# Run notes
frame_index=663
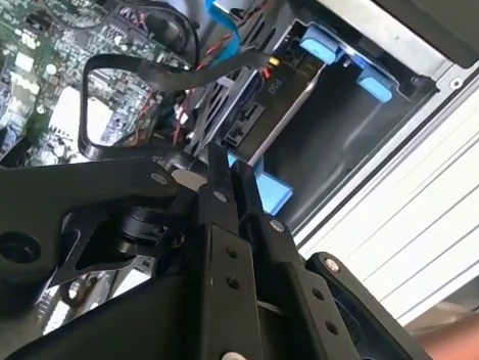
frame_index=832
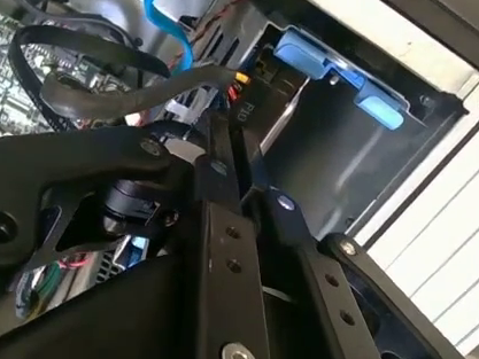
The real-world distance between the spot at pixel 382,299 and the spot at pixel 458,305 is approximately 34.7 cm.
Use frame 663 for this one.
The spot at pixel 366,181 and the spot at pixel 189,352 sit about 15.7 cm from each other.
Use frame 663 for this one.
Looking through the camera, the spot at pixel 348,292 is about 11.0 cm away.
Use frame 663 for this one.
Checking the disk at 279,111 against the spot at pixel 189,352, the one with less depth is the spot at pixel 189,352.
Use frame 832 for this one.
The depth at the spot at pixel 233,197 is 11.3 cm.
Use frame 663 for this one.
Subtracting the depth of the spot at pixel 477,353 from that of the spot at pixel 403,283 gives -11.5 cm.
